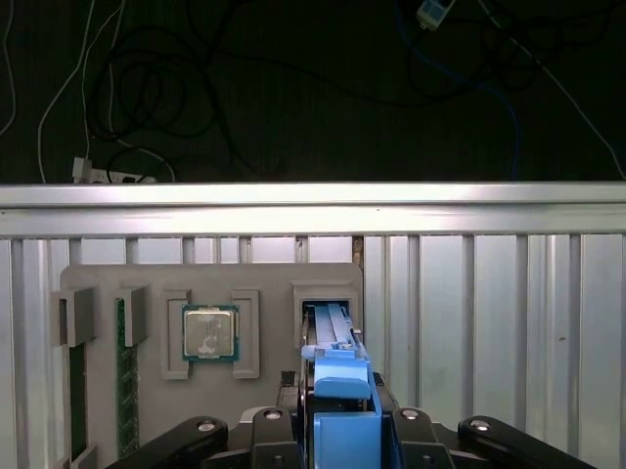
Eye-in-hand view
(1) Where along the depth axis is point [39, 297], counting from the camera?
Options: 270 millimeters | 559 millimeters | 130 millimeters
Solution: 270 millimeters
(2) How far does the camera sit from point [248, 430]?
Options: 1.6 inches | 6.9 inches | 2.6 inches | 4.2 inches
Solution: 4.2 inches
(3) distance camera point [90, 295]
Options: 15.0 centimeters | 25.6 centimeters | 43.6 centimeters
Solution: 25.6 centimeters
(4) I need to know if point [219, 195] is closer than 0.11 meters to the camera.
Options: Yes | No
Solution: No
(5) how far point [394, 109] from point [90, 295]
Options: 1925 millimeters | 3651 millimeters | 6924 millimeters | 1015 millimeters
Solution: 1015 millimeters
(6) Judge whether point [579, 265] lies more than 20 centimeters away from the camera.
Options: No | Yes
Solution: Yes
